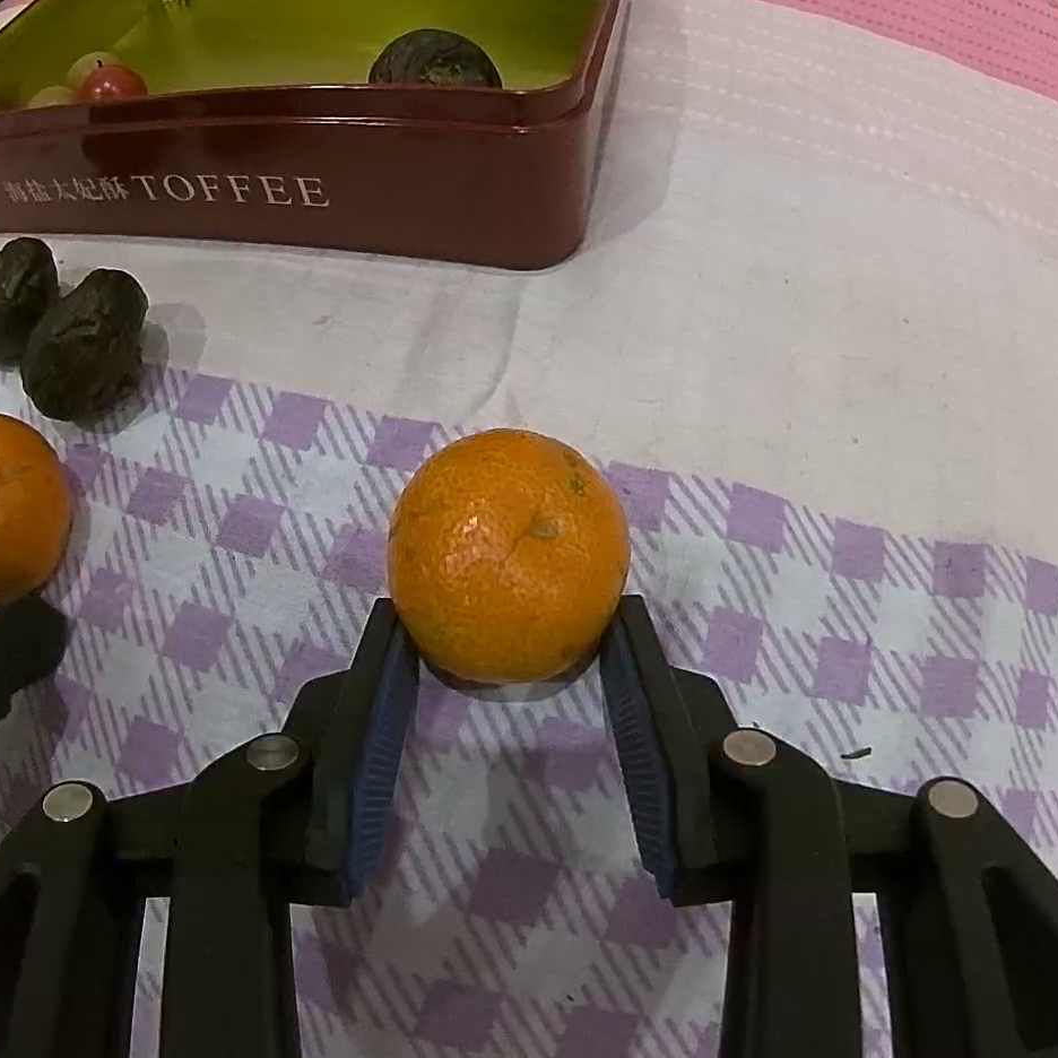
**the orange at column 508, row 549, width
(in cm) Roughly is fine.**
4 cm or so.

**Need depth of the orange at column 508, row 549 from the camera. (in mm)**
About 104 mm.

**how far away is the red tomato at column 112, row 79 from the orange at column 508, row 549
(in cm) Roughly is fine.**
I'd say 22 cm.

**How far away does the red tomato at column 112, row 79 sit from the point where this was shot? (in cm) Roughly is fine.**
That's 19 cm.

